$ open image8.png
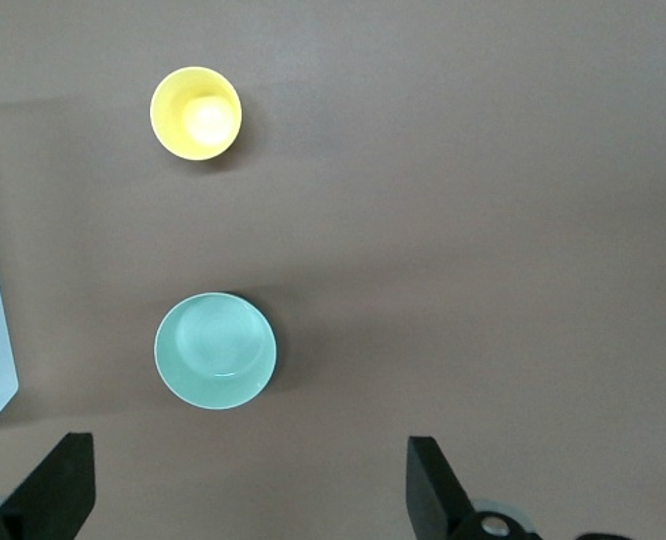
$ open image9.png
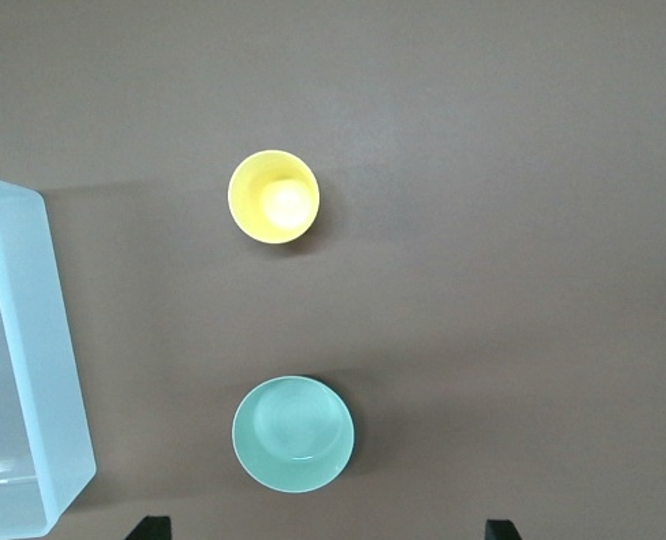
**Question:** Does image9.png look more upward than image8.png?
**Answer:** Yes

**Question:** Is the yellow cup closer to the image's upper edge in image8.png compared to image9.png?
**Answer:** Yes

